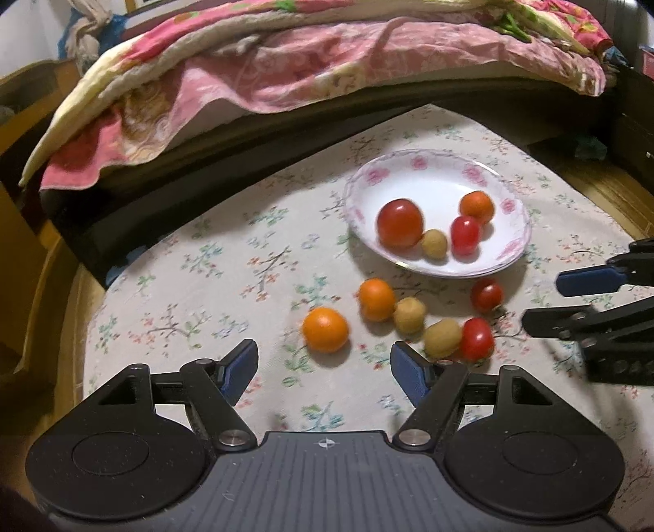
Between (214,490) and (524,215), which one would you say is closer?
(214,490)

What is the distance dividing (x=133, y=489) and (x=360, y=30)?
1.507 ft

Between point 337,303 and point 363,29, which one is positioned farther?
point 363,29

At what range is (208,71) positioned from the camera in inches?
9.82

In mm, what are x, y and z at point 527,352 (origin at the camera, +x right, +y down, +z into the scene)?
(161, 60, 202)

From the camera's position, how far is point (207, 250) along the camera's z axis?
0.977 ft

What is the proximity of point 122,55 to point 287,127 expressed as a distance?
0.24m

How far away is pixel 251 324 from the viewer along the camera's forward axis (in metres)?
0.24

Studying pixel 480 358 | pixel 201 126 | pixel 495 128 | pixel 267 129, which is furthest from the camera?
pixel 495 128

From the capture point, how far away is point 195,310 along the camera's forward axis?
25.4cm

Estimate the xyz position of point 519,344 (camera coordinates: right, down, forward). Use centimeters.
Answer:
(15.5, 5.4, 20.7)

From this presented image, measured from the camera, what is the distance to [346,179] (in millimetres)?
347

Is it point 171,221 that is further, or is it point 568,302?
point 171,221

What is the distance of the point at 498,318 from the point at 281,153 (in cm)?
29.3

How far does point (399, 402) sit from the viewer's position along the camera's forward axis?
0.20 meters

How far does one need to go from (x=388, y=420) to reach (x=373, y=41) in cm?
40.6

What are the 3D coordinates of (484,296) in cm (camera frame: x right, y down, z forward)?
(12.3, 1.4, 21.6)

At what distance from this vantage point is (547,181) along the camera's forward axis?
0.32 meters

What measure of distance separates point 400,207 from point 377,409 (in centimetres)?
15.8

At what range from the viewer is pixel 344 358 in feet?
0.72

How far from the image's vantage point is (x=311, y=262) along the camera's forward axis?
27.5 centimetres

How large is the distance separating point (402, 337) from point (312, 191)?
19.5 centimetres

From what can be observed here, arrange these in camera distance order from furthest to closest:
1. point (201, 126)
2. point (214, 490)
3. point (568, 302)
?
point (201, 126) > point (568, 302) > point (214, 490)
